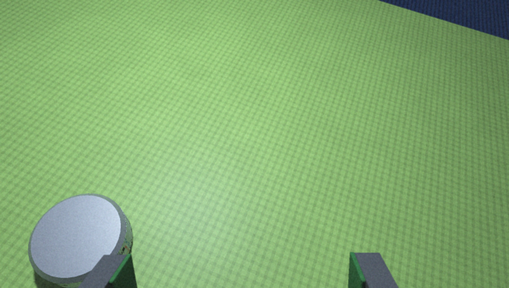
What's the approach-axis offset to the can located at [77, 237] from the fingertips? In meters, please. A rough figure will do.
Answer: 0.13 meters
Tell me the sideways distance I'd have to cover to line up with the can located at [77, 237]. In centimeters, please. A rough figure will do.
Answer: 16 centimeters to the left
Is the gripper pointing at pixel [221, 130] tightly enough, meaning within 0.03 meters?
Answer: No
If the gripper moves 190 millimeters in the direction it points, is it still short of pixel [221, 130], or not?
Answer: Yes
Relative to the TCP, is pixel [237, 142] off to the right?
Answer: No
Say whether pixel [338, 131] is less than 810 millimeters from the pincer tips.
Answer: Yes
